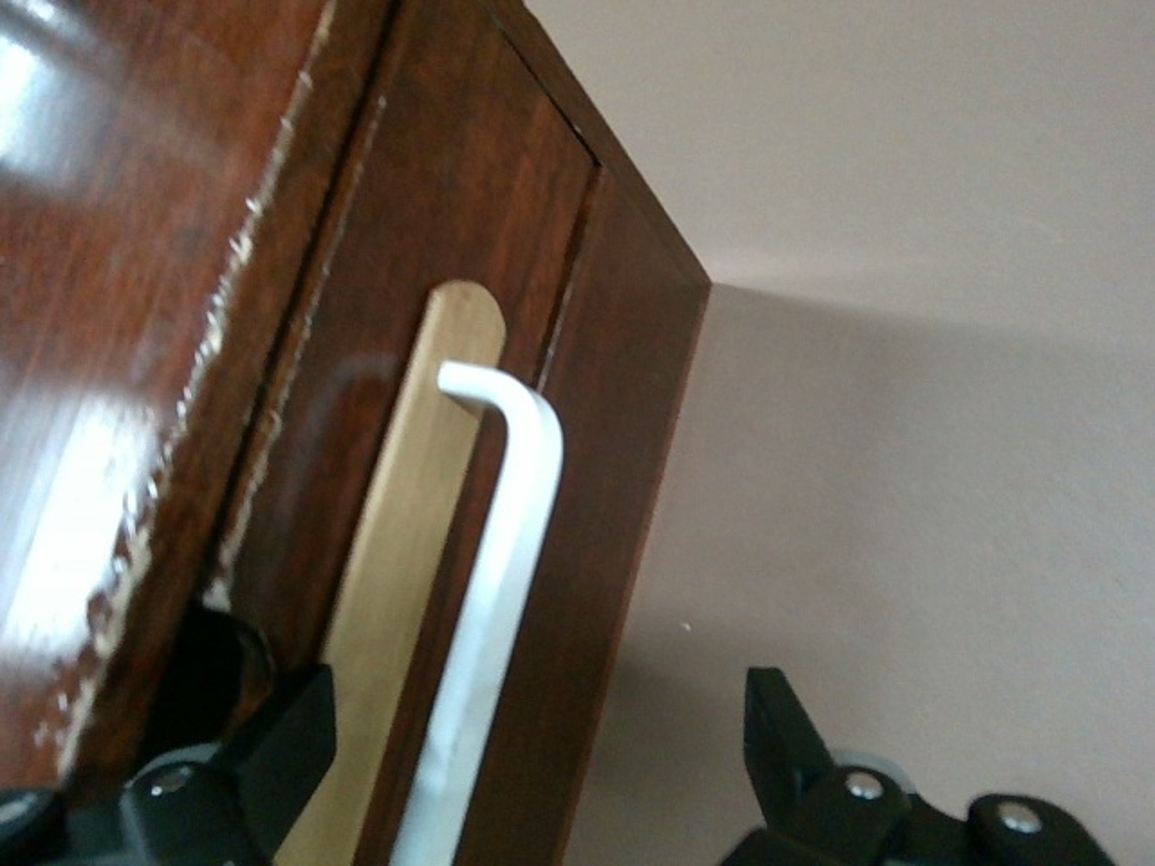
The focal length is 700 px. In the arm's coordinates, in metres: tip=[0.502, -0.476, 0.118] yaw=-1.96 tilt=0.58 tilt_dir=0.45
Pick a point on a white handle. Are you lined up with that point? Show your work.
White handle: at (531, 464)
Where the gripper would land: (539, 705)
Gap right in the image ≈ 0.017 m
Gap up in the image ≈ 0.049 m
Image right, in the arm's axes = (cos(yaw), sin(yaw)) = (cos(-1.96), sin(-1.96)) = (-0.379, -0.925)
Image up, in the arm's axes = (-sin(yaw), cos(yaw)) = (0.925, -0.379)
Move = gap right × image right + gap up × image up = 0.017 × (-0.379, -0.925) + 0.049 × (0.925, -0.379) = (0.039, -0.034) m
New position = tip + move = (0.502, -0.476) + (0.039, -0.034) = (0.541, -0.510) m
Distance to move = √(0.039² + (-0.034)²) = 0.052 m
Lined up (within 0.02 m)? 0.052 ≥ 0.02, so no
